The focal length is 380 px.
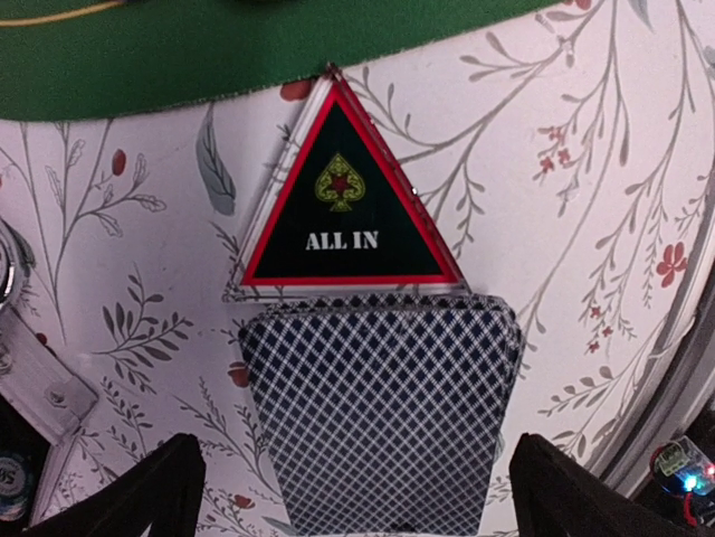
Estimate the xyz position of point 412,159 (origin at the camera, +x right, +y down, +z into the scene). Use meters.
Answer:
(0.015, -0.026, 0.093)

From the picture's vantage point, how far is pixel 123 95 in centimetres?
8.9

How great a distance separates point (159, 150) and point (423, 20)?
7.9 centimetres

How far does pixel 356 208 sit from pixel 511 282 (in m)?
0.05

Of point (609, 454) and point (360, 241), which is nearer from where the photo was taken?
point (360, 241)

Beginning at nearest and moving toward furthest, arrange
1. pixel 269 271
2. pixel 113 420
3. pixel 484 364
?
pixel 484 364 → pixel 269 271 → pixel 113 420

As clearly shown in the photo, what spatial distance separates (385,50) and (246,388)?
0.369ft

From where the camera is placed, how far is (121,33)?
82 millimetres

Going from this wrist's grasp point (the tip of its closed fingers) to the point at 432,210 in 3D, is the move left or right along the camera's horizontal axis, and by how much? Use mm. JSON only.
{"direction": "right", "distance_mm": 20}

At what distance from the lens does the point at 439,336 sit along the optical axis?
0.08 meters

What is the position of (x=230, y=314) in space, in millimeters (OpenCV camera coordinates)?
(-38, 16, 113)

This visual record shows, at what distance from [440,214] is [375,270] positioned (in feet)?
0.07

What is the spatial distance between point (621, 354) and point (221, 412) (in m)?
0.15

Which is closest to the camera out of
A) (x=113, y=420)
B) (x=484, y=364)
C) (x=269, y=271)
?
(x=484, y=364)

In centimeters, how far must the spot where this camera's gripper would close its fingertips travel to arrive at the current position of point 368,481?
1.2

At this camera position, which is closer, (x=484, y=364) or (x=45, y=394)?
(x=484, y=364)

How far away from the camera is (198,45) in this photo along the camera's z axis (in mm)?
83

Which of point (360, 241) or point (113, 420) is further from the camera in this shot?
point (113, 420)

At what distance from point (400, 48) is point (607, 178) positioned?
0.220 ft

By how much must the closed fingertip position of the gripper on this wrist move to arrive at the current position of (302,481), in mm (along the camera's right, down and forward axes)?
(-16, 12, 4)

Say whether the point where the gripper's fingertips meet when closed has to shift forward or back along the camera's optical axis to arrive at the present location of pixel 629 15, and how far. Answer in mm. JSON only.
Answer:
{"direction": "back", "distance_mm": 21}

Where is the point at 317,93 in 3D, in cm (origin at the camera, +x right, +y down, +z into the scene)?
(-0.9, -4.1, 8.6)

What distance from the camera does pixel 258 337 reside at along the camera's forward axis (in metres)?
0.08

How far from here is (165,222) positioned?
0.10 meters

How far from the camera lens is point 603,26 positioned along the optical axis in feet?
0.25

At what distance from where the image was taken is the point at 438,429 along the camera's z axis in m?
0.09

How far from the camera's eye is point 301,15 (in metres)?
0.08
